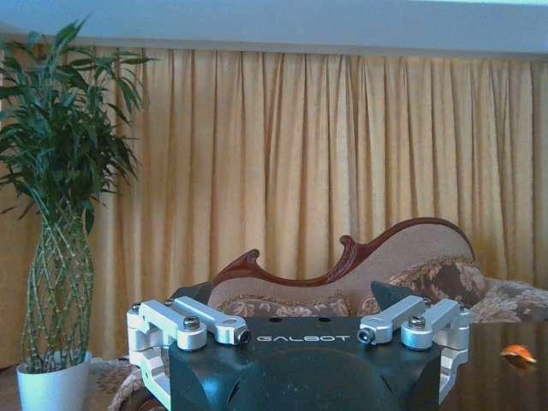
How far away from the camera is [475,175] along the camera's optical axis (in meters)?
2.714

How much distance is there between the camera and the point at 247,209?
252.9 cm

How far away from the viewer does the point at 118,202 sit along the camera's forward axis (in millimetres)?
2448

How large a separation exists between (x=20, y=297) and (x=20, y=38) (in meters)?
1.788

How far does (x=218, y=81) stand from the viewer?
2.541 m

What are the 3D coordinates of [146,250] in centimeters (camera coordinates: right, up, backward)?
(-92.8, -29.4, -243.9)

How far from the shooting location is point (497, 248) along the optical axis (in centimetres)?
262.6

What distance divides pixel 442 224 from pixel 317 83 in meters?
1.386

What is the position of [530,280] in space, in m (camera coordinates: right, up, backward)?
(2.021, -0.559, -2.647)

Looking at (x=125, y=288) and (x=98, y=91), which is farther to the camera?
(x=125, y=288)

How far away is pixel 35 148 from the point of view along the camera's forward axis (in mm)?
1624

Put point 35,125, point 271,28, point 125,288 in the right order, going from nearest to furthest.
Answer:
1. point 35,125
2. point 271,28
3. point 125,288

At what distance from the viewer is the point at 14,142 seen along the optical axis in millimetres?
1669

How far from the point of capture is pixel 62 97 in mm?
2025

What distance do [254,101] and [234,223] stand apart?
934 mm

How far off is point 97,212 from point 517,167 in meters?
3.287

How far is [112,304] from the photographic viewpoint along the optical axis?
2387 mm

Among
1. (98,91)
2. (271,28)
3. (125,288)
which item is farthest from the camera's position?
(125,288)

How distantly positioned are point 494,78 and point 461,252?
5.446 feet

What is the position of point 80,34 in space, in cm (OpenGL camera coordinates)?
(-127.6, 114.7, -219.1)

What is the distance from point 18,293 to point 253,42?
2459 millimetres

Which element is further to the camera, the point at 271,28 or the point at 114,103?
the point at 114,103
